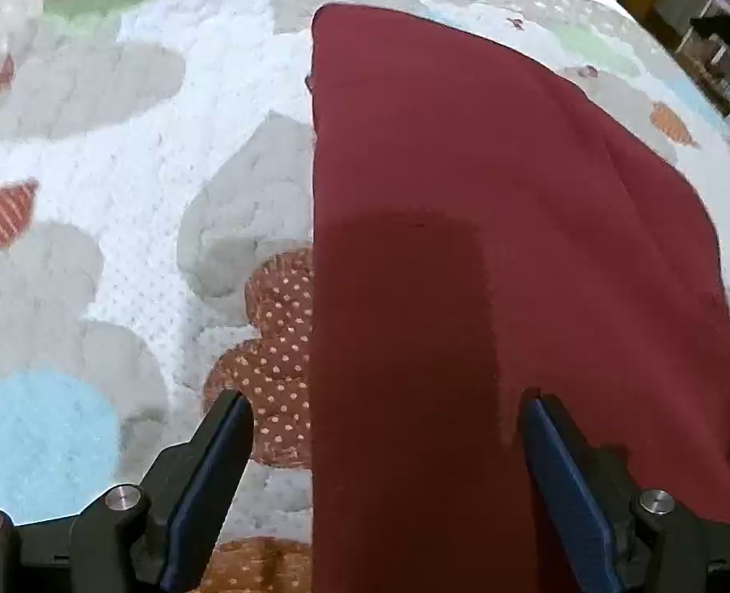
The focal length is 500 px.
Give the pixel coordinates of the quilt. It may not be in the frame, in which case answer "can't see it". (14, 207)
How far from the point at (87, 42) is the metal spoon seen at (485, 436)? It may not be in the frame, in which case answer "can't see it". can't see it
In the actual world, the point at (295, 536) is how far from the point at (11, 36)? The Euclidean distance from the point at (295, 536) to the point at (11, 36) measures 32.7 centimeters.
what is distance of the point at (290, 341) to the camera The z-distance from the camera to the point at (290, 341) is 18.2 centimeters.
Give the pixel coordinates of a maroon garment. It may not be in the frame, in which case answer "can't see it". (475, 256)
